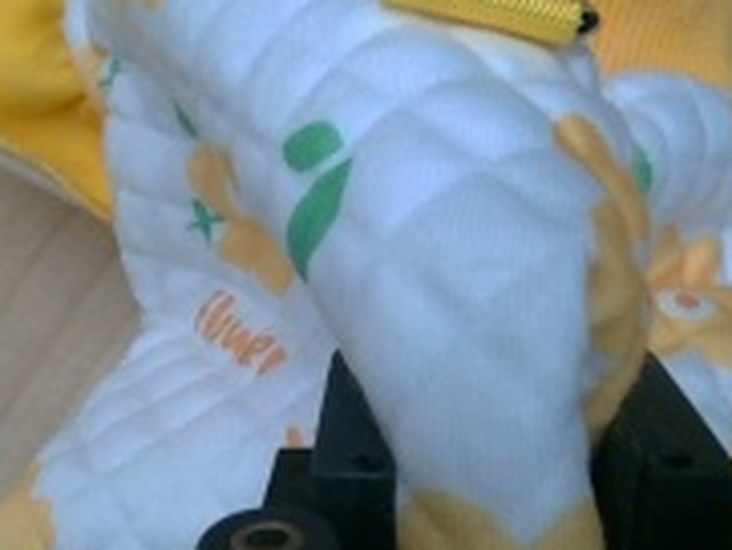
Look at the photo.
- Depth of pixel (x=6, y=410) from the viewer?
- 0.184 meters
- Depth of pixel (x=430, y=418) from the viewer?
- 0.077 meters
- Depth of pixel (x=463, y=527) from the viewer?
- 0.073 meters
